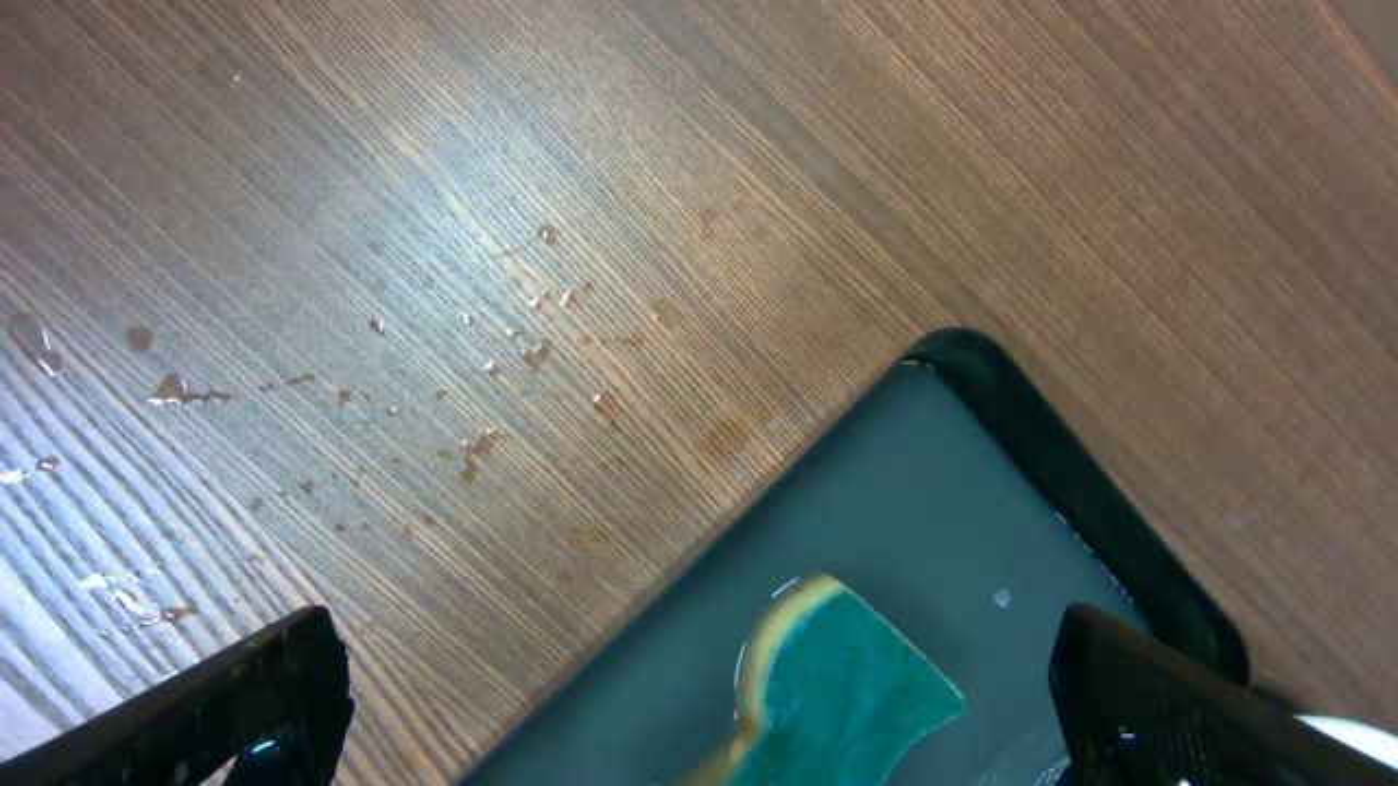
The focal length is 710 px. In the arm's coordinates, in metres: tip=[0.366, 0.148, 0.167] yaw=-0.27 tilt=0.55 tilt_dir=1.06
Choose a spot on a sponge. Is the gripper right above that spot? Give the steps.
Sponge: at (846, 695)
Spot straight below the gripper: (627, 519)
Offset right in the image ≈ 0.075 m
Offset up in the image ≈ -0.058 m
Image right, in the arm's axes = (cos(yaw), sin(yaw)) = (cos(-0.27), sin(-0.27)) = (0.964, -0.267)
Image up, in the arm's axes = (-sin(yaw), cos(yaw)) = (0.267, 0.964)
Move = offset right × image right + offset up × image up = 0.075 × (0.964, -0.267) + (-0.058) × (0.267, 0.964) = (0.057, -0.076) m
Target = tip + move = (0.366, 0.148) + (0.057, -0.076) = (0.423, 0.072) m
Distance to move = √(0.057² + (-0.076)²) = 0.095 m
Lined up (within 0.02 m)? 0.095 ≥ 0.02, so no
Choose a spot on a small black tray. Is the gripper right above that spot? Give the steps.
Small black tray: at (949, 503)
Spot straight below the gripper: (627, 519)
Offset right in the image ≈ 0.130 m
Offset up in the image ≈ 0.006 m
Image right, in the arm's axes = (cos(yaw), sin(yaw)) = (cos(-0.27), sin(-0.27)) = (0.964, -0.267)
Image up, in the arm's axes = (-sin(yaw), cos(yaw)) = (0.267, 0.964)
Move = offset right × image right + offset up × image up = 0.130 × (0.964, -0.267) + 0.006 × (0.267, 0.964) = (0.127, -0.029) m
Target = tip + move = (0.366, 0.148) + (0.127, -0.029) = (0.493, 0.119) m
Distance to move = √(0.127² + (-0.029)²) = 0.130 m
Lined up (within 0.02 m)? 0.130 ≥ 0.02, so no
